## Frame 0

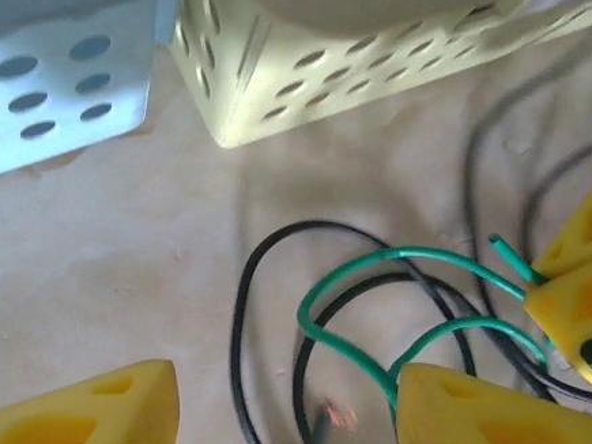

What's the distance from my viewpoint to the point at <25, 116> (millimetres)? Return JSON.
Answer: {"estimate_mm": 117}
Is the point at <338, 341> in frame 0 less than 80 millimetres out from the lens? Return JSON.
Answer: {"estimate": false}
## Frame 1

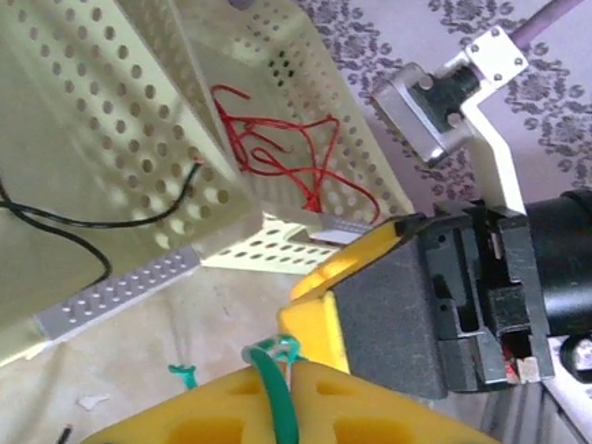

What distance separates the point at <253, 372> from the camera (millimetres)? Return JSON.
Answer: {"estimate_mm": 85}
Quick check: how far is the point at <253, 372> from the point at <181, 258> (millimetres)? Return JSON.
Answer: {"estimate_mm": 144}
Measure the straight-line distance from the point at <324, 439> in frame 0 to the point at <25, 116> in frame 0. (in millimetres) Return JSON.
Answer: {"estimate_mm": 114}
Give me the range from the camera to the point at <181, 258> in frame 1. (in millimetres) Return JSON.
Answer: {"estimate_mm": 223}
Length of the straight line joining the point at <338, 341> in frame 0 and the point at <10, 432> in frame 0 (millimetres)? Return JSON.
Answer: {"estimate_mm": 101}
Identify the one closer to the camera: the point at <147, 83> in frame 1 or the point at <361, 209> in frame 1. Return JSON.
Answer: {"estimate": "point at <147, 83> in frame 1"}
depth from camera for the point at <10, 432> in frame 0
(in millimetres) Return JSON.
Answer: {"estimate_mm": 68}
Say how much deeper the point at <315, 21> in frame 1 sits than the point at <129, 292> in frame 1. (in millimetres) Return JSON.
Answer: {"estimate_mm": 497}
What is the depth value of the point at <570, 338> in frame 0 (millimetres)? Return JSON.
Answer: {"estimate_mm": 112}
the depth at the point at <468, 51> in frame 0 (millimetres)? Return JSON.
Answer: {"estimate_mm": 174}
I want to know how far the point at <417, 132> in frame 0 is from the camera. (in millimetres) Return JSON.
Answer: {"estimate_mm": 192}
